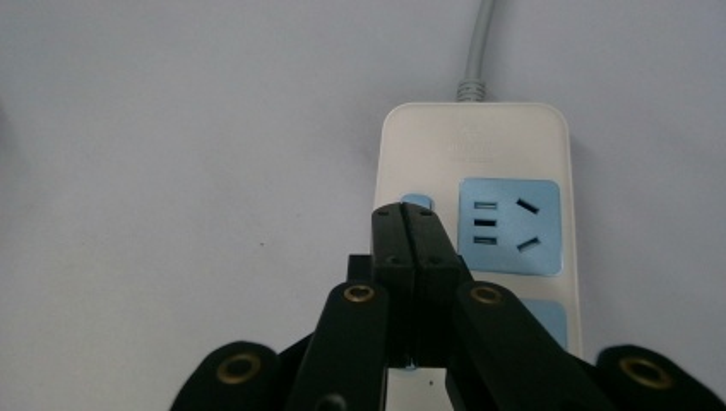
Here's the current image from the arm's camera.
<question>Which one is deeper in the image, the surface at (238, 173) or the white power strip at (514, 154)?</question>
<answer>surface at (238, 173)</answer>
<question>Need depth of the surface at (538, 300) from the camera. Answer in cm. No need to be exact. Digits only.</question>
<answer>12</answer>
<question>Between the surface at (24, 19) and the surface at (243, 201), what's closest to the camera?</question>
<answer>surface at (243, 201)</answer>
